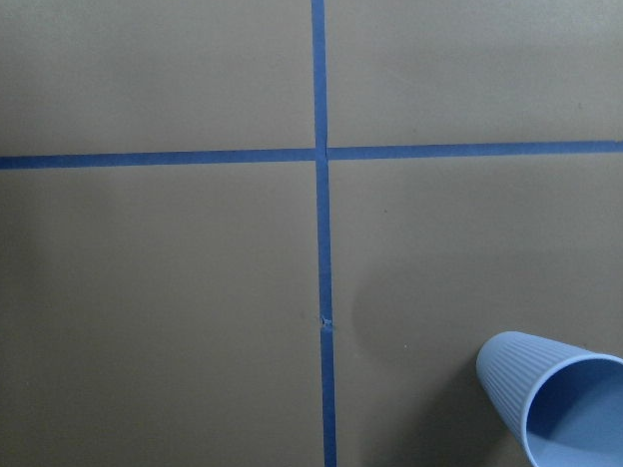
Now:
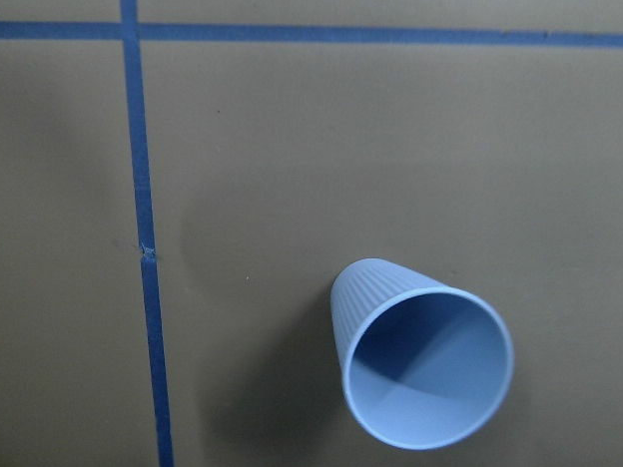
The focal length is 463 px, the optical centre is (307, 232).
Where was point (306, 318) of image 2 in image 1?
[454, 383]
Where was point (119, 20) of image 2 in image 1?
[314, 146]
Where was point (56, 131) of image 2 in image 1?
[263, 228]
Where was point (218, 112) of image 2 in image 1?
[385, 211]
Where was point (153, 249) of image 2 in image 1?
[330, 321]
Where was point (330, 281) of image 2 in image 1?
[475, 351]
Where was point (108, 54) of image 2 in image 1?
[305, 171]
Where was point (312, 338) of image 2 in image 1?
[460, 401]
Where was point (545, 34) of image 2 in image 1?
out of view
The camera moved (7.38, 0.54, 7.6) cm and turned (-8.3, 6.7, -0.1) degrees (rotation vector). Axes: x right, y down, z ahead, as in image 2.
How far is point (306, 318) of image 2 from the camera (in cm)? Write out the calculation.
Match in image 1: (454, 383)
Lens distortion: small
Corrected for the turn = (454, 383) rotated by (8.3, -6.7, 0.1) degrees = (392, 309)
Parallax in x = 392 − 306 = 86 px
Pixels from centre = 392 − 307 = 85 px
Depth = (focal length × move right − pixels from centre × move ahead) / parallax = (463 × 7.38 − 85 × 7.6) / 86 = (3416.94 − 646) / 86 = 2770.94 / 86 = 32.2 cm
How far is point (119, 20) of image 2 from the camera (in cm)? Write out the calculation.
Match in image 1: (314, 146)
Lens distortion: small
Corrected for the turn = (314, 146) rotated by (8.3, -6.7, 0.1) degrees = (259, 73)
Parallax in x = 259 − 119 = 140 px
Pixels from centre = 259 − 307 = -48 px
Depth = (focal length × move right − pixels from centre × move ahead) / parallax = (463 × 7.38 − (-48) × 7.6) / 140 = (3416.94 − (-364.8)) / 140 = 3781.74 / 140 = 27.0 cm
